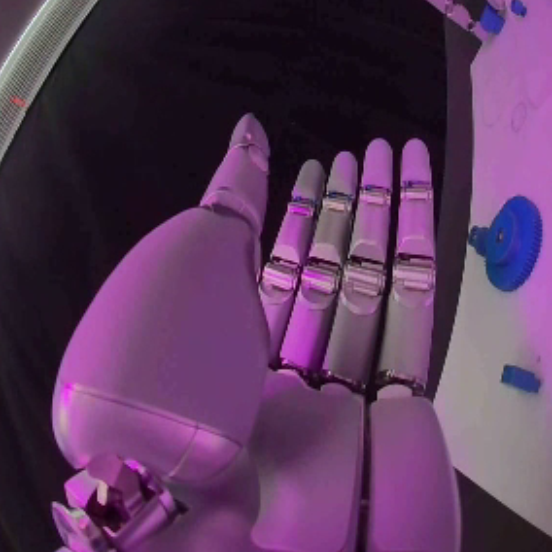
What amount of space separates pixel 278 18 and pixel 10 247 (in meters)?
1.07

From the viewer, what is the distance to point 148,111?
0.62 metres

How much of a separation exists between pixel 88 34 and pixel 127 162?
28.55 inches

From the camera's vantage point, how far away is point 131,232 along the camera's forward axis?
1.853 feet

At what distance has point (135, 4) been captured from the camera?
0.72m

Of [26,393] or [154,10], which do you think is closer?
[26,393]

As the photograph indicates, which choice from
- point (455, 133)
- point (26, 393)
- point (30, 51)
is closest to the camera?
point (455, 133)

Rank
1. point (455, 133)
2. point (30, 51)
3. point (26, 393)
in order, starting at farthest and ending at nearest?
point (30, 51), point (26, 393), point (455, 133)

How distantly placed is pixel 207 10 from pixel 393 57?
603mm

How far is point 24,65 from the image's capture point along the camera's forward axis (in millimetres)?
608

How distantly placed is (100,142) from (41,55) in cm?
66.1

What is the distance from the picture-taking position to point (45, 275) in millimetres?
562

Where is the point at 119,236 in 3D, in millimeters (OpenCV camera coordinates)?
(-379, -68, 566)

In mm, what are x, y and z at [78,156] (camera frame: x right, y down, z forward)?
(-600, -277, 618)

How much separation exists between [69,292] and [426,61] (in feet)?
3.54

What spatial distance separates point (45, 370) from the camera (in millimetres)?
518

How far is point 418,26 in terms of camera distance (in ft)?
1.90

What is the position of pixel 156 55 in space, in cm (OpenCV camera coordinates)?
(-36.7, -55.8, 65.1)

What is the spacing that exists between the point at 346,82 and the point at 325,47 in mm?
113

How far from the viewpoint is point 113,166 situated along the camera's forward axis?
59.9 cm

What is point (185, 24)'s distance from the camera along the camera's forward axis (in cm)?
66.1

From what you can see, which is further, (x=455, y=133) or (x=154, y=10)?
(x=154, y=10)

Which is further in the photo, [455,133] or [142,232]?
[142,232]
